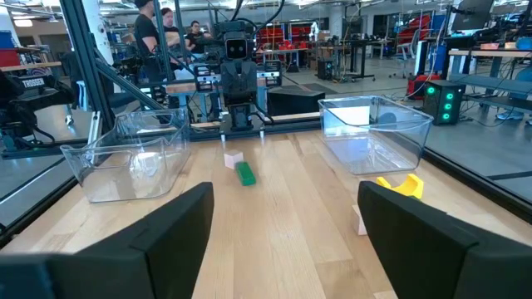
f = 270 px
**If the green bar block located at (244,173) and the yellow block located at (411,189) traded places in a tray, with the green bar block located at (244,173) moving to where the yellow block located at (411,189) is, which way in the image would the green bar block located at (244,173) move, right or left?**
Right.

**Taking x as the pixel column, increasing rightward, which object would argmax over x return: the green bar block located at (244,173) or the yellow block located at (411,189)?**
The yellow block.

